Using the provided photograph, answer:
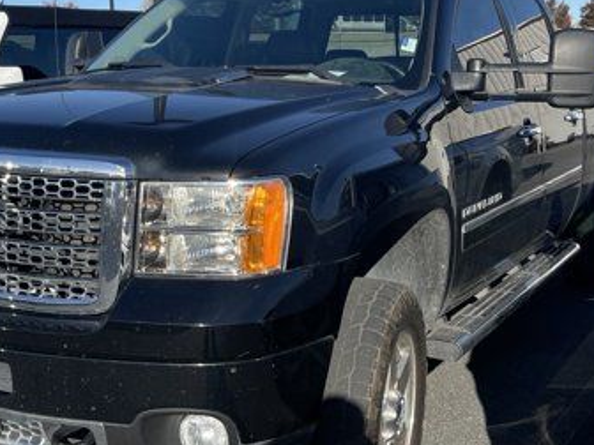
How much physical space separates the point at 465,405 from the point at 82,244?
90.1 inches

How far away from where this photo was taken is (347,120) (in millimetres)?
2894

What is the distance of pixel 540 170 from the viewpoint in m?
4.61

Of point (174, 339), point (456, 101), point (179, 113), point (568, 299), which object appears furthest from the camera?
point (568, 299)

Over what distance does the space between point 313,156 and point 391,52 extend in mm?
1300

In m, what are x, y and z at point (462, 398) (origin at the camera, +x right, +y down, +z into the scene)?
(0.75, 0.80, 4.23)

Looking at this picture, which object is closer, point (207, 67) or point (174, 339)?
point (174, 339)

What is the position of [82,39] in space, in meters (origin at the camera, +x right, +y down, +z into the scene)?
(-1.13, -0.96, 4.72)

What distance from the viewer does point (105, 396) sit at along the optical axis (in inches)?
93.7

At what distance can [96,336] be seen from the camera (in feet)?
7.74

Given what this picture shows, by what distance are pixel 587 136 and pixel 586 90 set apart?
216 cm

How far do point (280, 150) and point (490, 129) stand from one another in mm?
1662

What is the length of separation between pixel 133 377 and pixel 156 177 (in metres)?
0.52

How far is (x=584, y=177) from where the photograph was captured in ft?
18.1

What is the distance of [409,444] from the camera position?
10.2 ft

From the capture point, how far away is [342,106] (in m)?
3.04

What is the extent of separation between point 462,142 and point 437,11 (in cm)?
62

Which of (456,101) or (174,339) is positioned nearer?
(174,339)

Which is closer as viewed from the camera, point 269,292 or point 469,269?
point 269,292

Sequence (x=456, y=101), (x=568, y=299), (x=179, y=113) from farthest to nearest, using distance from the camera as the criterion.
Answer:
(x=568, y=299) > (x=456, y=101) > (x=179, y=113)

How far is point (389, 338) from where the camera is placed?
2.71 m

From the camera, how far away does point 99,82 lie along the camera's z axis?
3490 mm

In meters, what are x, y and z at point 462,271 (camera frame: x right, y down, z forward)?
(0.66, 0.19, 3.70)
